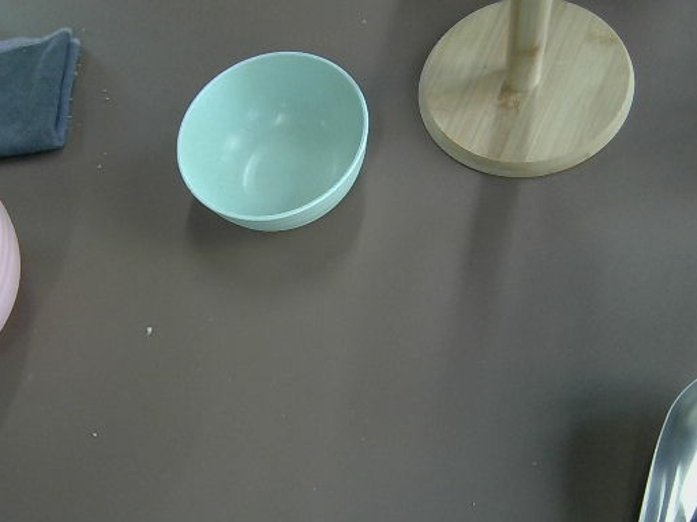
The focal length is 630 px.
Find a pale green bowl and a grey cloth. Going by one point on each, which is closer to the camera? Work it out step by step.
Pale green bowl: pixel (272, 143), depth ≈ 47.6 cm
Grey cloth: pixel (11, 87), depth ≈ 55.5 cm
Depths: 47.6 < 55.5
Answer: pale green bowl
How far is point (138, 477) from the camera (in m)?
0.426
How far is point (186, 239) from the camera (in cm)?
48.0
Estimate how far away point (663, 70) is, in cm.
44.7
